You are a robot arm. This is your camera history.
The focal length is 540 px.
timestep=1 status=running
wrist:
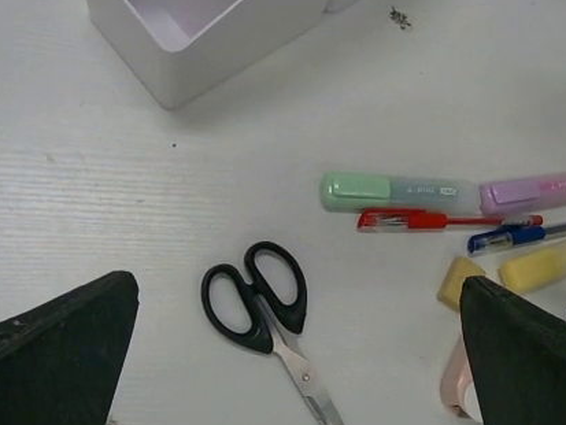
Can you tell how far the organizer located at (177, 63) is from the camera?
303mm
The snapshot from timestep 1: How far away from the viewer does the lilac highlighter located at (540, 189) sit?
389mm
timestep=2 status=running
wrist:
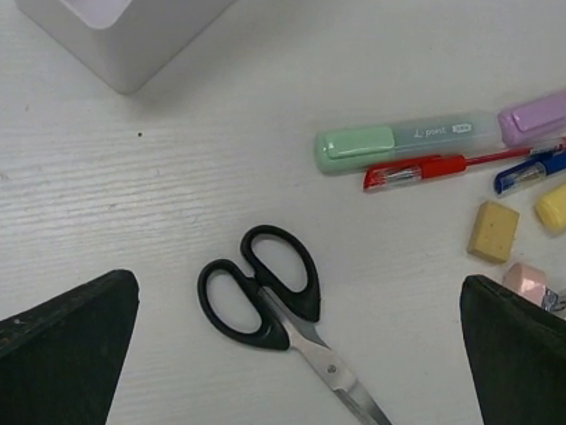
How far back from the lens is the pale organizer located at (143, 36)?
273mm
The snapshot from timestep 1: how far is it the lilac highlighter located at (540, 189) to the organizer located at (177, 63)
274mm
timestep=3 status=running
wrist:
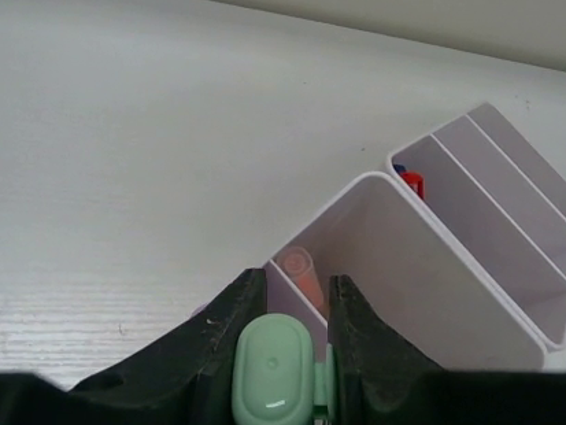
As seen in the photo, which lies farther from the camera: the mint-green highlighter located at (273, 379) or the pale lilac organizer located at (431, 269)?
the pale lilac organizer
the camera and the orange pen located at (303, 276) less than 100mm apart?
no
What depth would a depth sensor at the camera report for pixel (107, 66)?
339mm
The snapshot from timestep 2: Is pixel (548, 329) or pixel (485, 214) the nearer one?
pixel (548, 329)
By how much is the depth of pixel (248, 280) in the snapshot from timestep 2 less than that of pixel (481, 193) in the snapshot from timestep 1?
98mm
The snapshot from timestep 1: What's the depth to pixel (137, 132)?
350mm
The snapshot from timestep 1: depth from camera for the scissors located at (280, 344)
324mm
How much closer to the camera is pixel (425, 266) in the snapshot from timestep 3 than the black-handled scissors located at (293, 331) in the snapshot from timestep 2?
87mm
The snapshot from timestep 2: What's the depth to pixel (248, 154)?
314mm
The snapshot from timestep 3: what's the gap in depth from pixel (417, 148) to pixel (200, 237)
78mm
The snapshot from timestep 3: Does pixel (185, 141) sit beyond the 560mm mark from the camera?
no
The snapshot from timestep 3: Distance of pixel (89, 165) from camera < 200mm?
no
